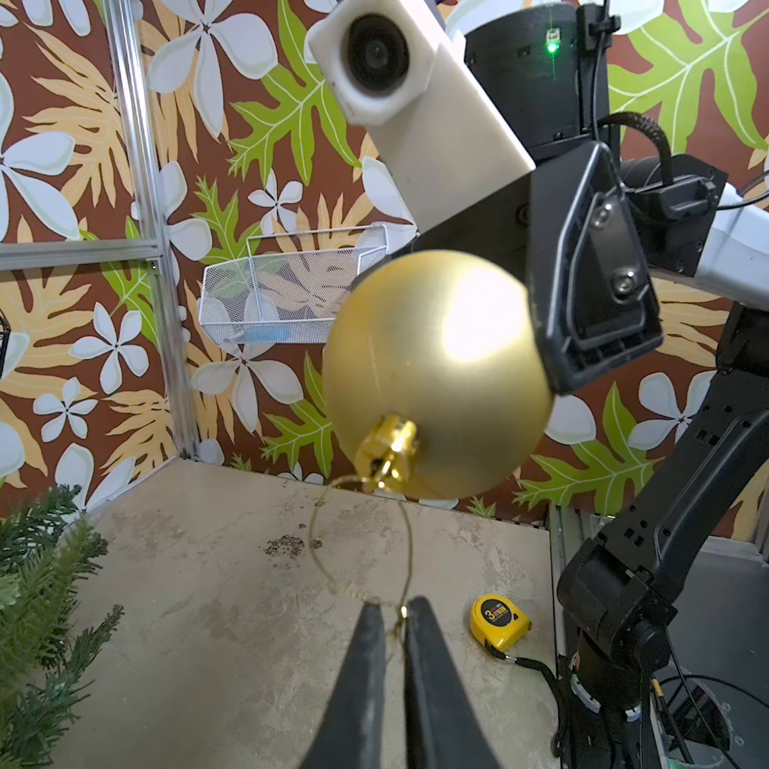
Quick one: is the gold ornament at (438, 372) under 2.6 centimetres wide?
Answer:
no
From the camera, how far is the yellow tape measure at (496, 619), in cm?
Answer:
48 centimetres
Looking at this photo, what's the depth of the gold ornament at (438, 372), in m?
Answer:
0.08 metres
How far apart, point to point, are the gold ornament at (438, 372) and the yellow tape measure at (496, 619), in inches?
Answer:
19 inches
